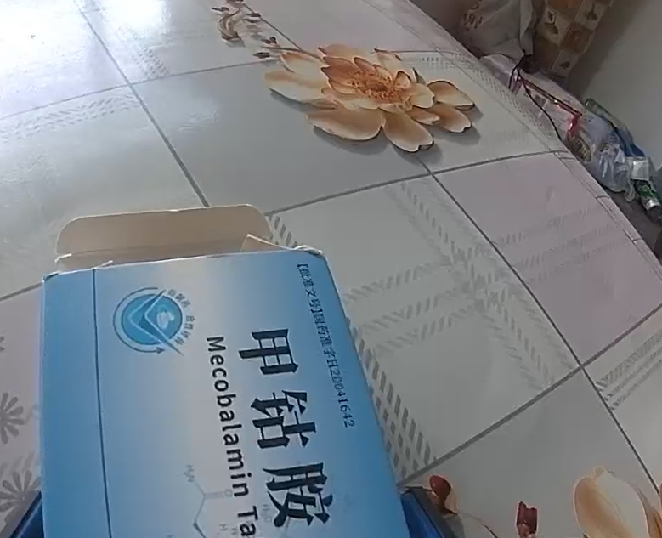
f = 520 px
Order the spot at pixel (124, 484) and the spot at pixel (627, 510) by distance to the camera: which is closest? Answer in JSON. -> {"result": "spot at pixel (124, 484)"}
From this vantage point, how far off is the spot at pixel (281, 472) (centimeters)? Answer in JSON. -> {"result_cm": 9.2}
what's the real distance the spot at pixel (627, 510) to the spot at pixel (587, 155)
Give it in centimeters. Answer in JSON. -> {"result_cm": 129.6}
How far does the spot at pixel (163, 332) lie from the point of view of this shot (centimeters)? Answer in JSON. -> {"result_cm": 10.6}
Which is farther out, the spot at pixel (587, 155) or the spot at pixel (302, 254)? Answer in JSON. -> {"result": "spot at pixel (587, 155)"}
